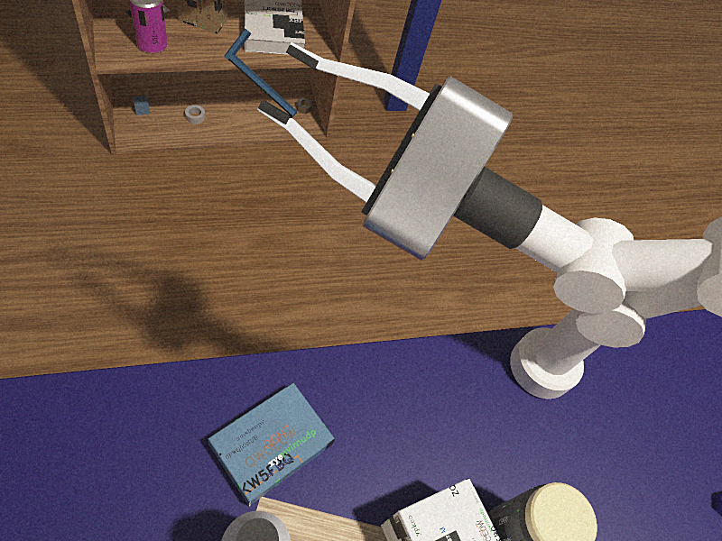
Question: Quick one: depth of the hex key at x=254, y=77?
Answer: 51.0 centimeters

Question: Do you think the surface at x=705, y=4 or the box at x=271, y=443 is closer to the camera?
Answer: the box at x=271, y=443

Question: How far is the hex key at x=254, y=77 away from the box at x=271, y=443?
Answer: 33.8 centimeters

Question: is the surface at x=541, y=352 further away than 200 centimeters from cam
(Y/N)
Answer: N

Question: What's the depth to the surface at x=142, y=348?
Answer: 125.3 centimeters

Question: Between the surface at x=472, y=498 and the surface at x=587, y=186, which is at greater depth?
Answer: the surface at x=587, y=186

